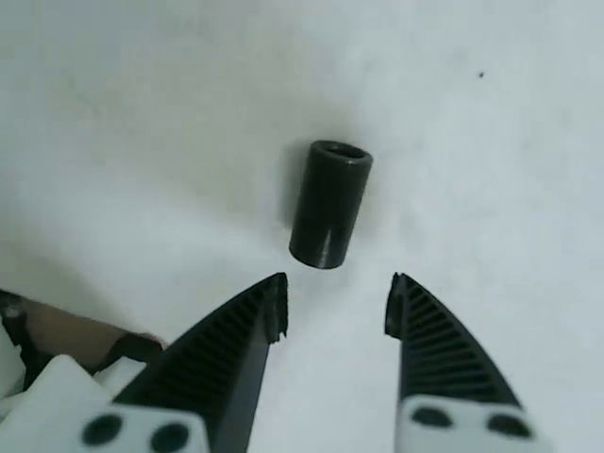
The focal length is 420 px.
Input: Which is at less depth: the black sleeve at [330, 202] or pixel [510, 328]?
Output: The black sleeve at [330, 202] is the nearer one.
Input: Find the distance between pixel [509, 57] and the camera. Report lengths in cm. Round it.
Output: It's about 14 centimetres away.
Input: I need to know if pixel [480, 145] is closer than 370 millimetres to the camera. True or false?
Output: true
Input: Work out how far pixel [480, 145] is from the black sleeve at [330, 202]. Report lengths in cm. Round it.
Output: About 6 centimetres, straight-line.
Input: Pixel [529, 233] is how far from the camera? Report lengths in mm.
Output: 172 millimetres from the camera.
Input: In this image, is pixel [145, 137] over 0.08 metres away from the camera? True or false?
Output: true
